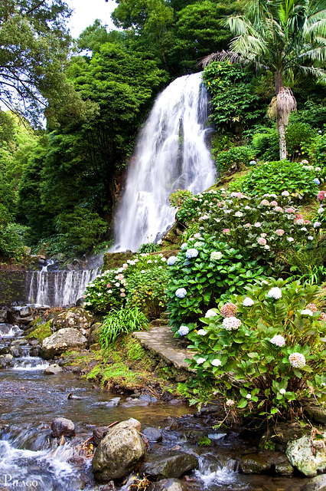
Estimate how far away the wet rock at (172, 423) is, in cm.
292.2
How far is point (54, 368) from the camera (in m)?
5.527
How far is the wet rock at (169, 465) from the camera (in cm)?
227.3
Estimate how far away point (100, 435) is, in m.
2.707
